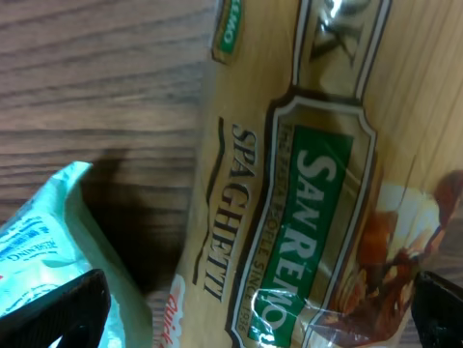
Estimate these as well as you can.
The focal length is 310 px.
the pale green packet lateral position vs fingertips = Left by 6.9 cm.
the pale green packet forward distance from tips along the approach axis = 1.1 cm.
